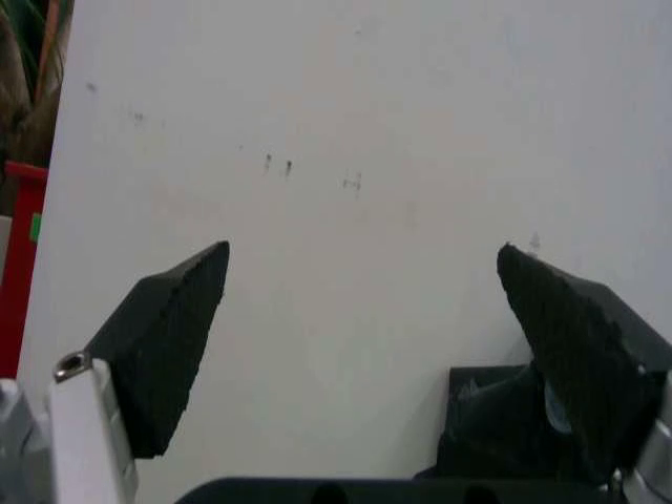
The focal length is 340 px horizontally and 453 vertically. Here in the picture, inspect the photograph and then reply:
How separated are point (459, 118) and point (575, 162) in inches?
7.16

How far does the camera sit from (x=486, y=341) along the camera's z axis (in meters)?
0.493

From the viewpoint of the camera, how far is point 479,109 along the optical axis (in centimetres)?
49.3

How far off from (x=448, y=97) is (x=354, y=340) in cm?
29.6

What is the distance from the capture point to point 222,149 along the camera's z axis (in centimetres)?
47.6

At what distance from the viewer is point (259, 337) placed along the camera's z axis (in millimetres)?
479

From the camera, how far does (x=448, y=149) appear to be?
491 millimetres

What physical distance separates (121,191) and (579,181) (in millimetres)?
657

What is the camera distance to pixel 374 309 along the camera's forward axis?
48.6cm

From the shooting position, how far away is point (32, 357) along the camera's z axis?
466 millimetres

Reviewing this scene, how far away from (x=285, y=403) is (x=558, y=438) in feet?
1.213

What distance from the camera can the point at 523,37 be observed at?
1.626 ft

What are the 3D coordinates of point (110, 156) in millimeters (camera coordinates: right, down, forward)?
(-308, -101, 467)

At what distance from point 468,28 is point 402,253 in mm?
263

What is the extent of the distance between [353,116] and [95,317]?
41.8 cm

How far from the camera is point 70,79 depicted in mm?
463

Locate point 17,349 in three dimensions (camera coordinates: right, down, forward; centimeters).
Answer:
(-48.3, 10.9, 51.6)

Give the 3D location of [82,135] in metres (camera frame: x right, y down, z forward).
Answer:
(-0.345, -0.122, 0.464)
